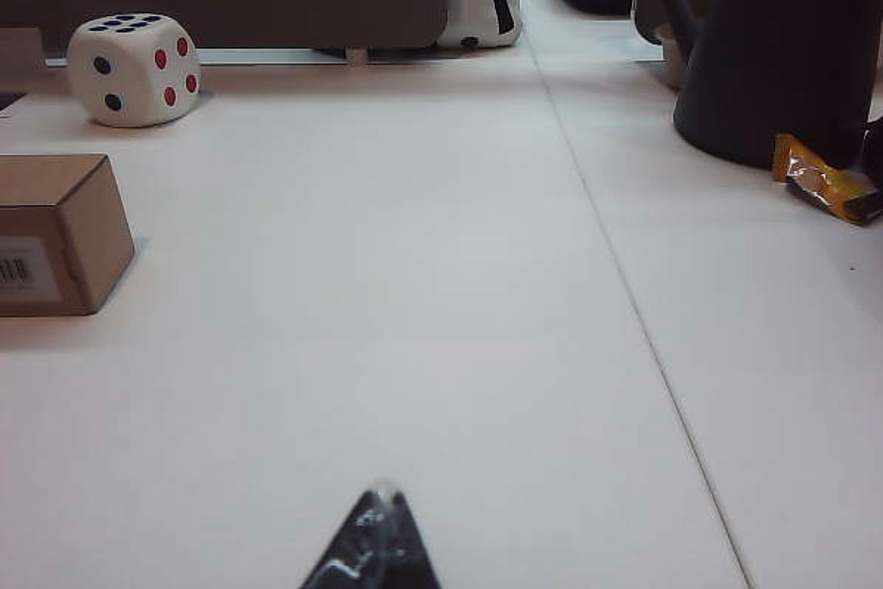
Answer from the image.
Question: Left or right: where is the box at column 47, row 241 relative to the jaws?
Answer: Measured against the claw, the box at column 47, row 241 lies left.

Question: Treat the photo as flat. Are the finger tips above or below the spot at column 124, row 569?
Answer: In the photo, the finger tips are above the spot at column 124, row 569.

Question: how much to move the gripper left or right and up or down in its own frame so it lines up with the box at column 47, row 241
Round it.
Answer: The sideways and vertical offset from the gripper's axis to the box at column 47, row 241 is 8 inches left and 4 inches down.

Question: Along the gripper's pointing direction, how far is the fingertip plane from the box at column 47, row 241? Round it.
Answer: Along the gripper's pointing direction, the box at column 47, row 241 lies ahead of the fingertips by 9 inches.

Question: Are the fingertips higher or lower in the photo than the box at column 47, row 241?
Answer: In the photo, the fingertips appear lower than the box at column 47, row 241.

